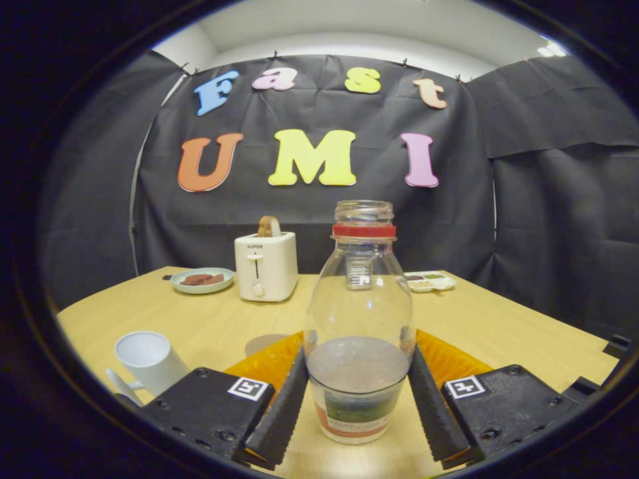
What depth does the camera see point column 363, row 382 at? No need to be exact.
8 centimeters
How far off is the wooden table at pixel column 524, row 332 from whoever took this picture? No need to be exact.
21 centimeters
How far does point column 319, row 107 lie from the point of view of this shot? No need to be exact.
84 centimeters
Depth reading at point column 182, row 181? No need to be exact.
83 centimeters
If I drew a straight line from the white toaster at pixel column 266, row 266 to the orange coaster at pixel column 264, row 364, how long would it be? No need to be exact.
37 centimeters
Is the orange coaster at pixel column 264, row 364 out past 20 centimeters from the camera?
no
